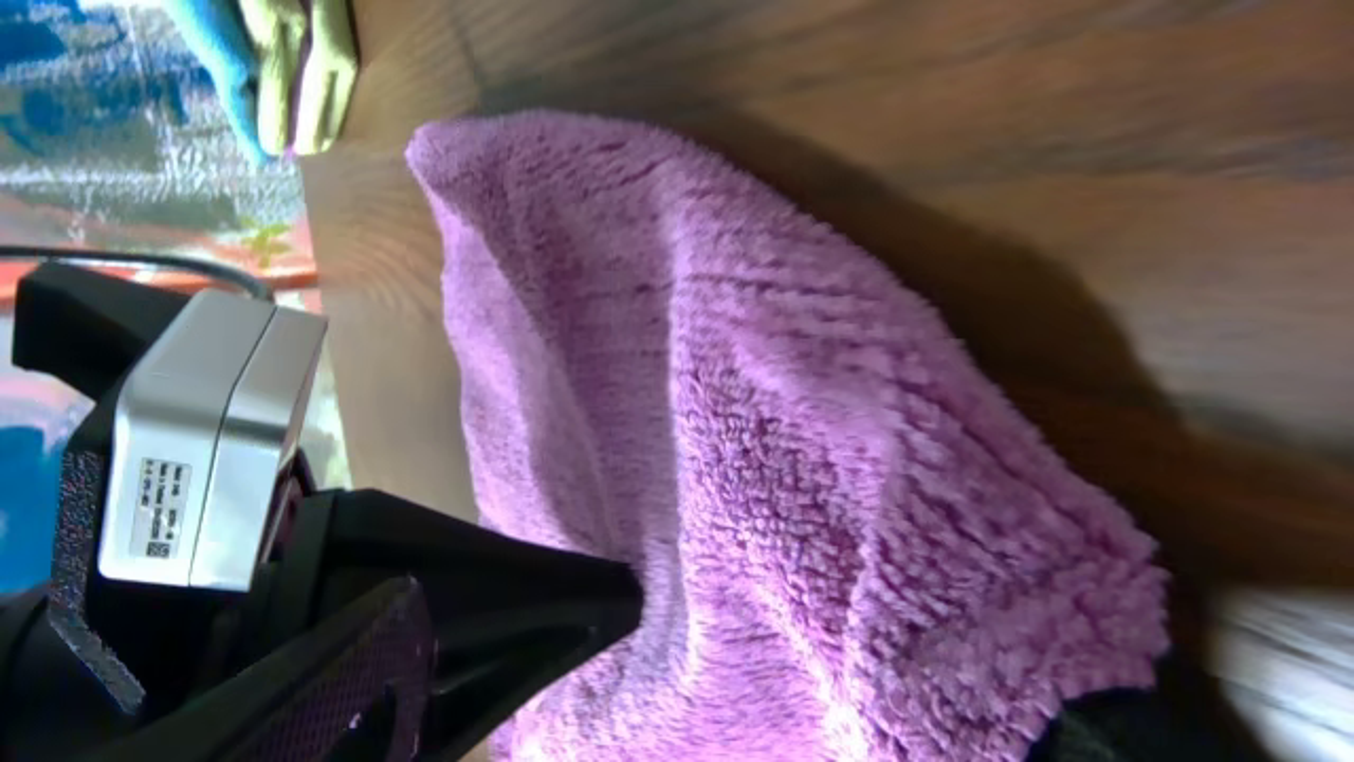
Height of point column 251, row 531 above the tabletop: 8.8 centimetres
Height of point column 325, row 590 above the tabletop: 7.7 centimetres
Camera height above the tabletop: 8.2 centimetres
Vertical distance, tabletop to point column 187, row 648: 10.5 centimetres
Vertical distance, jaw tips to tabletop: 4.0 centimetres
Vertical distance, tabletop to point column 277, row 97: 4.3 centimetres
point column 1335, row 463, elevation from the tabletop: 0.0 centimetres
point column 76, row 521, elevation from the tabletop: 11.1 centimetres
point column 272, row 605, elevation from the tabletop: 8.8 centimetres
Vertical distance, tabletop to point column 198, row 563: 9.7 centimetres
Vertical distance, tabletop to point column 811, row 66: 0.0 centimetres
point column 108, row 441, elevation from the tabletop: 10.4 centimetres
